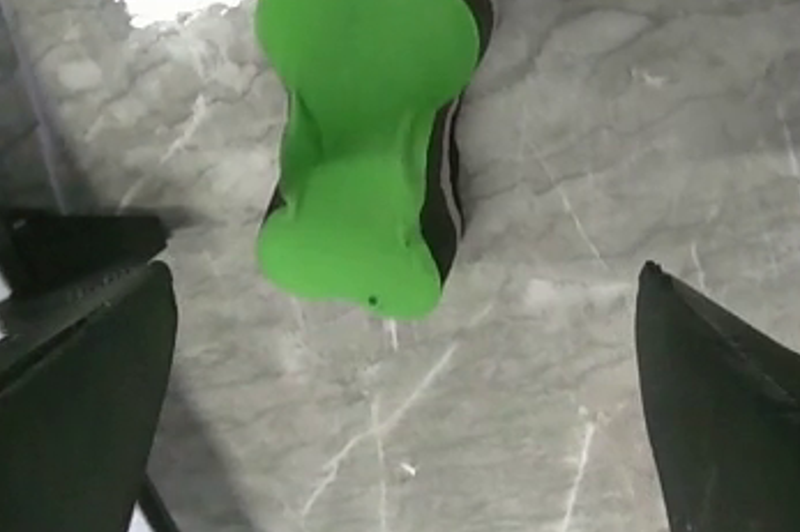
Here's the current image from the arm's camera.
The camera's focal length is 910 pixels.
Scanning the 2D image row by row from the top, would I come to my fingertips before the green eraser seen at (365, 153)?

no

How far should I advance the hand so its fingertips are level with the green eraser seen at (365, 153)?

2.2cm

